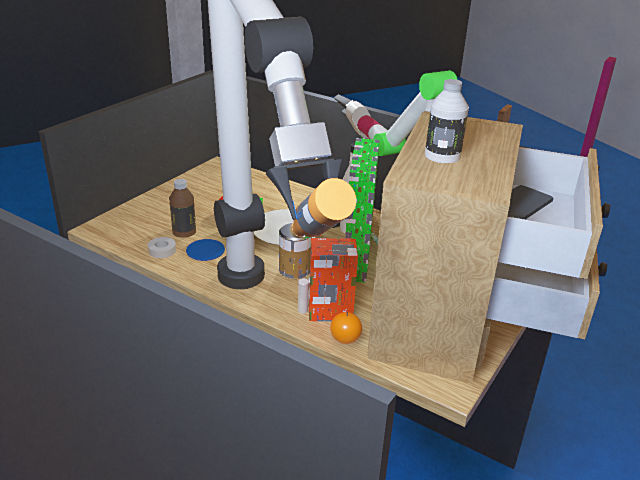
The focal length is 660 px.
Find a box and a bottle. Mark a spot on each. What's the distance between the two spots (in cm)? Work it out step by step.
Box: at (364, 200), depth ≈ 138.6 cm
Bottle: at (447, 124), depth ≈ 112.3 cm
Difference in the image plane ≈ 16.7 cm
Depth difference = 138.6 − 112.3 = 26.3 cm
Total distance = √(difference in the image plane² + depth difference²) = √(16.7² + 26.3²) = 31.2 cm
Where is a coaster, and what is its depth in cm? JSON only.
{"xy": [205, 249], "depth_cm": 158.4}
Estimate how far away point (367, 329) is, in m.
1.355
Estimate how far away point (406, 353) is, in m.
1.243
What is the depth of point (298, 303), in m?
1.384
